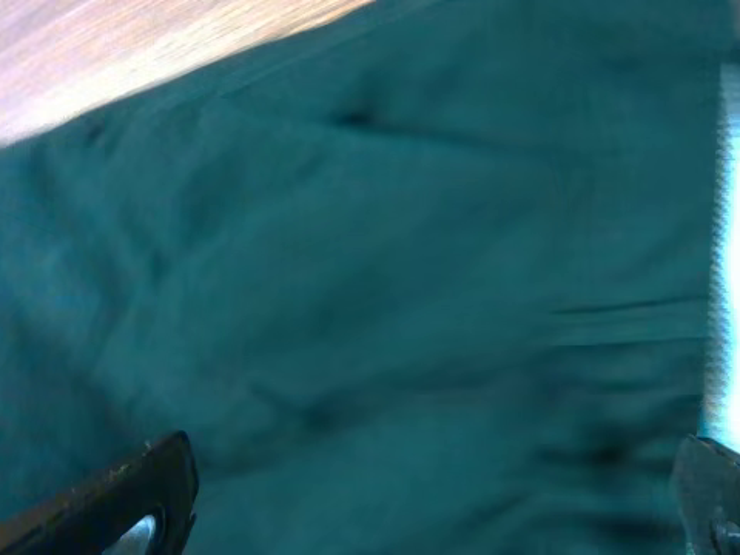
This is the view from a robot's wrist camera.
**Question:** Where does the dark fabric at (343, 259) sit, left or right, with respect to the gripper?
**Answer:** left

**Question:** Depth of the dark fabric at (343, 259) from the viewer?
**Answer:** 8.4 inches

